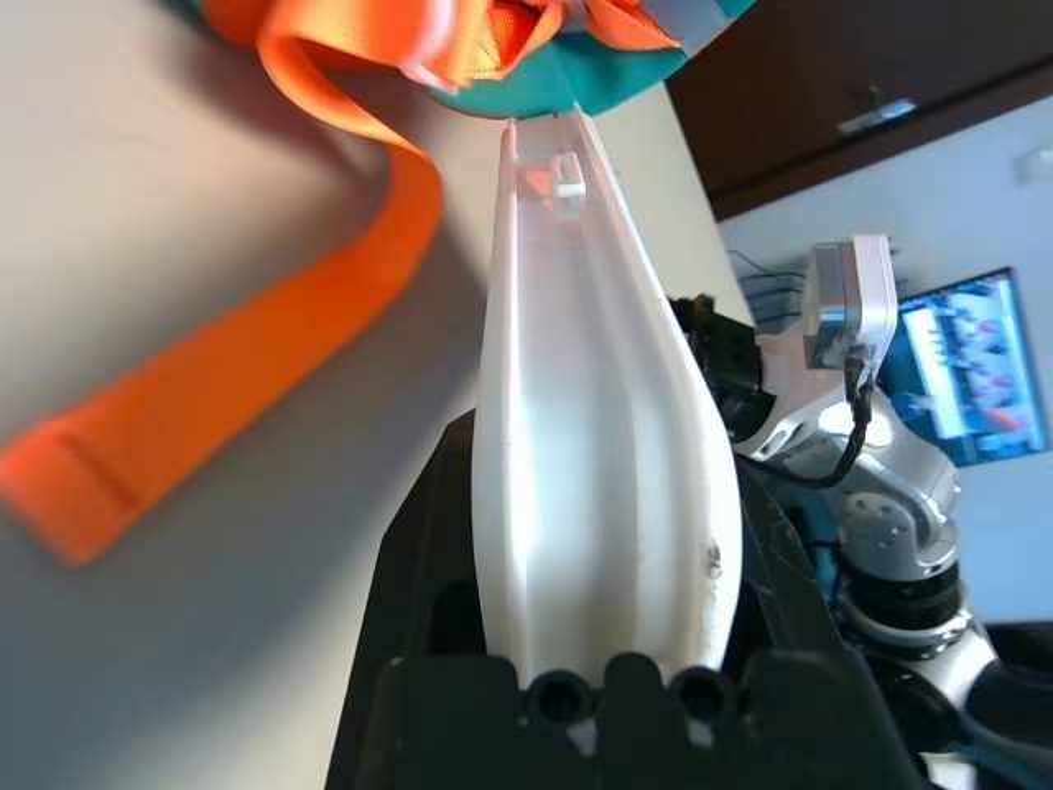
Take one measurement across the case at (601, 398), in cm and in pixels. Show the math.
Real size ~ 3.1 cm
Opposite edges: (478, 401), (711, 396)
Apparent size = sqrt((711 - 478)**2 + (401 - 396)**2) = 233 px
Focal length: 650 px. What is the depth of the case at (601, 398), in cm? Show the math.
Depth = focal length * real size / apparent size = 650 * 3.1 / 233 = 8.6 cm
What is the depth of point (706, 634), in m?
0.072
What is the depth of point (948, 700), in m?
0.365
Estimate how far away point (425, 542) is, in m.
0.085
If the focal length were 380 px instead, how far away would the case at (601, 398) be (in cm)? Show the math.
Depth = focal length * real size / apparent size = 380 * 3.1 / 233 = 5.1 cm
